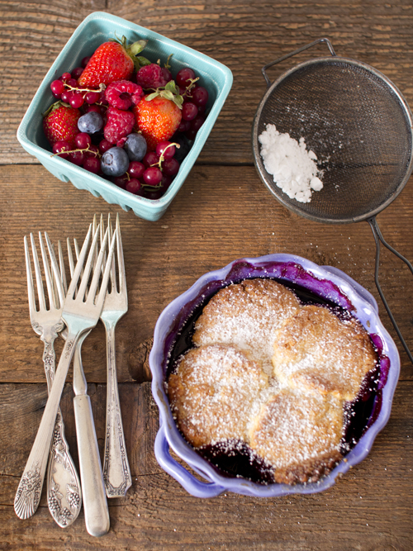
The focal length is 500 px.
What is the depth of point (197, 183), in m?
0.347
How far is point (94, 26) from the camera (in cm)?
30.7
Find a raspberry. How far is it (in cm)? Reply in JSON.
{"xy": [123, 94], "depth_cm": 29.2}
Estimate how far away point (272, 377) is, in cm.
28.3
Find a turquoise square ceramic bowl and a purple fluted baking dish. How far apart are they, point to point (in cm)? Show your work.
Turquoise square ceramic bowl: at (153, 51), depth ≈ 31.6 cm
Purple fluted baking dish: at (308, 282), depth ≈ 30.3 cm
Difference in the image plane ≈ 17.5 cm
Depth difference = 31.6 - 30.3 = 1.3 cm
Straight-line distance = √(difference in the image plane² + depth difference²) = √(17.5² + 1.3²) = 17.5 cm
